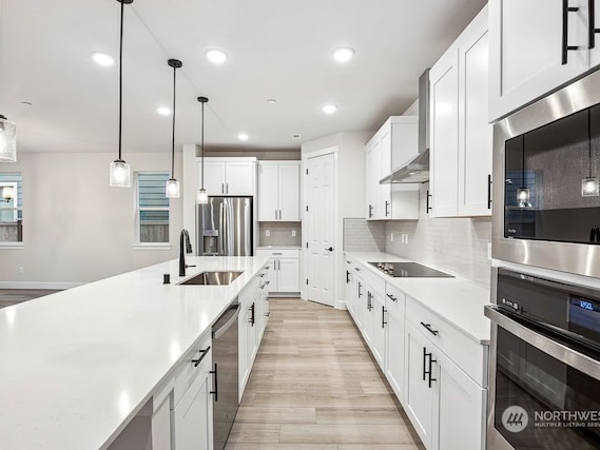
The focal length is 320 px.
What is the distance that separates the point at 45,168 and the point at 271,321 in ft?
19.3

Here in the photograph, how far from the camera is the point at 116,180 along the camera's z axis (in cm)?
222

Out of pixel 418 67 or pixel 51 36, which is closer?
pixel 51 36

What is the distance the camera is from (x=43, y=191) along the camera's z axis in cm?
645

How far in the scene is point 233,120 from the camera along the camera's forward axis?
4358 millimetres

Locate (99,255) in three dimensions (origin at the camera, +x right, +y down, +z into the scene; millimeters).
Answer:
(-4156, 633, 6476)

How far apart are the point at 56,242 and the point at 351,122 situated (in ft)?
21.0

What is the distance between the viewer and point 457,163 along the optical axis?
1.90 meters

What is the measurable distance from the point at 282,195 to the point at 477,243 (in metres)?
3.97

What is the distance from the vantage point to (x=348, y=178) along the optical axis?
4949 millimetres

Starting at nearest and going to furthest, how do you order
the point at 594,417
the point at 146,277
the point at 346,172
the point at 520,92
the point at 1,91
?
the point at 594,417 < the point at 520,92 < the point at 146,277 < the point at 1,91 < the point at 346,172

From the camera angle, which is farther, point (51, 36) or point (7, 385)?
point (51, 36)

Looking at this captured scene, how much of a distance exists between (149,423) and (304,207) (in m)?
4.80

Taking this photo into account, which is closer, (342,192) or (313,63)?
(313,63)

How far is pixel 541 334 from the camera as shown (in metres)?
0.88

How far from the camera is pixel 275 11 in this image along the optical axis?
2062 mm

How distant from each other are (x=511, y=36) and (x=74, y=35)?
280 centimetres

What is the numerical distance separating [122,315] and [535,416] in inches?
64.7

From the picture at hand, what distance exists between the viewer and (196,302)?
5.76ft

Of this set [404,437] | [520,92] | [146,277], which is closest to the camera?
[520,92]

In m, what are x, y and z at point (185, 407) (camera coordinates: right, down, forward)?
(-0.43, 0.69, 1.18)

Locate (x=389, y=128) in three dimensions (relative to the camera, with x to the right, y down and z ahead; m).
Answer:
(0.96, -1.05, 3.43)

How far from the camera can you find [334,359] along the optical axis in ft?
10.4
